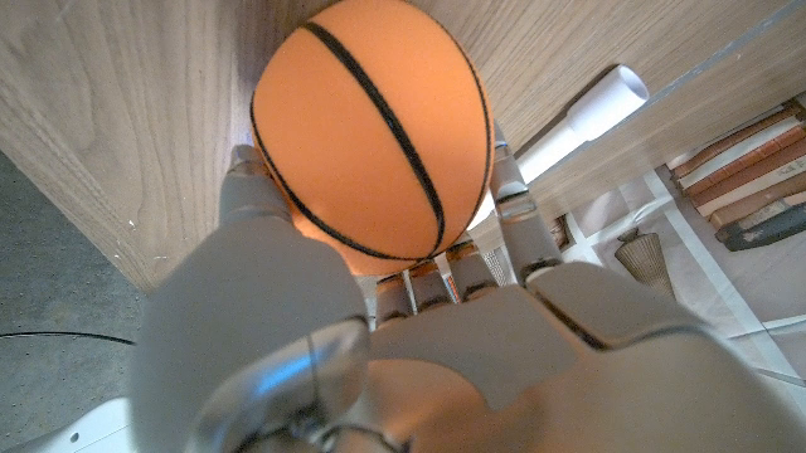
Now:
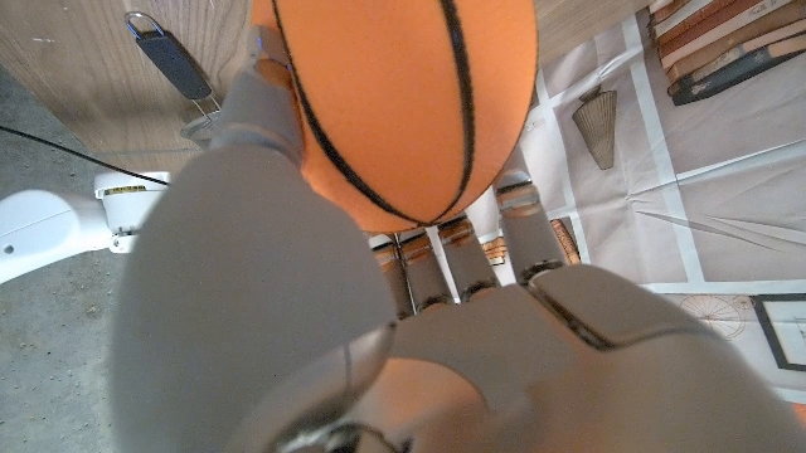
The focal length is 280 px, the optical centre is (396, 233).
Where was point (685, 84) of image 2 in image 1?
[734, 232]
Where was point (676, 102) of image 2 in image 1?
[731, 248]
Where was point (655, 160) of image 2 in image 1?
[728, 305]
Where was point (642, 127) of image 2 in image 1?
[700, 270]
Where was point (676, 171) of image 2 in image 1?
[761, 319]
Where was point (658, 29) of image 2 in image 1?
[682, 182]
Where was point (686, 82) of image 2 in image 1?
[735, 229]
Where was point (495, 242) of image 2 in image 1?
hidden
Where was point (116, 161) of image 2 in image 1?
hidden
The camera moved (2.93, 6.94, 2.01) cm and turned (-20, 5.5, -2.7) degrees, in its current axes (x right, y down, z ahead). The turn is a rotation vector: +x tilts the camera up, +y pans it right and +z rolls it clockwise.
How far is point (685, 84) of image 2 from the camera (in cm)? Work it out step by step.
Same point in image 1: (734, 232)
Lens distortion: small, but non-square pixels can throw off triangulation
Estimated depth ≈ 39.4 cm
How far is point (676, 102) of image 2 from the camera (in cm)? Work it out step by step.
Same point in image 1: (731, 248)
Lens distortion: small, but non-square pixels can throw off triangulation
Estimated depth ≈ 40.6 cm
